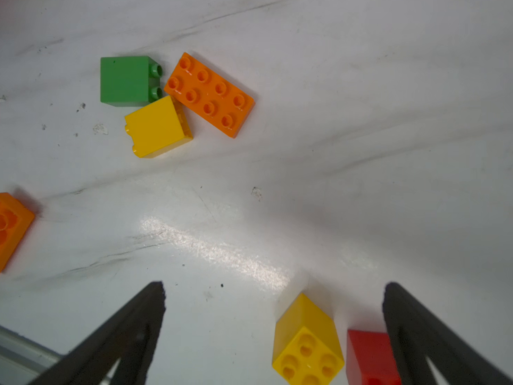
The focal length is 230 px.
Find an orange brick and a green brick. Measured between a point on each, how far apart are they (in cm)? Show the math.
Orange brick: pixel (198, 87), depth ≈ 17.7 cm
Green brick: pixel (129, 74), depth ≈ 17.4 cm
Difference in the image plane ≈ 5.2 cm
Depth difference = 17.7 - 17.4 = 0.3 cm
Distance = √(difference in the image plane² + depth difference²) = √(5.2² + 0.3²) = 5.2 cm
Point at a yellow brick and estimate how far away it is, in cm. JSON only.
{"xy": [157, 126], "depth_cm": 17.3}
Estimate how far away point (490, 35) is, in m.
0.17
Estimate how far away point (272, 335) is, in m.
0.18
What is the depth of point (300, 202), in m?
0.18
